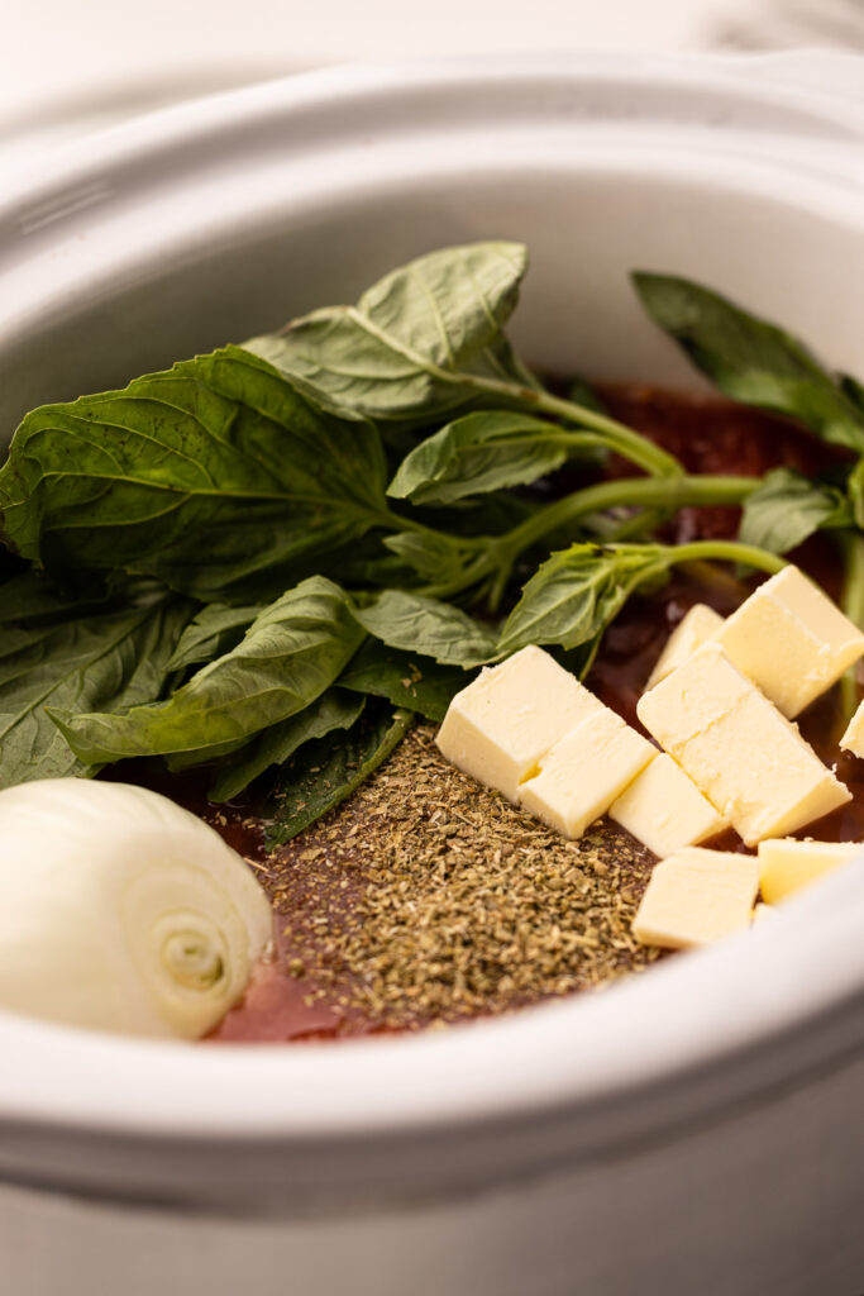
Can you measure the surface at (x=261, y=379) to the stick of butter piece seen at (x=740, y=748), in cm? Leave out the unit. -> 12.5
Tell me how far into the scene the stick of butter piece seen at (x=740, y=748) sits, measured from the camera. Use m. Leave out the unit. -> 0.387
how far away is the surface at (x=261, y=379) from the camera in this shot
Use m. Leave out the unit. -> 0.413
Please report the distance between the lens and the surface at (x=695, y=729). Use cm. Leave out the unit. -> 39.1
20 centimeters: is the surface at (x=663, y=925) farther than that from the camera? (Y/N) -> Y
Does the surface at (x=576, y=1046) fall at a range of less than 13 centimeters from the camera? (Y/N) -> N
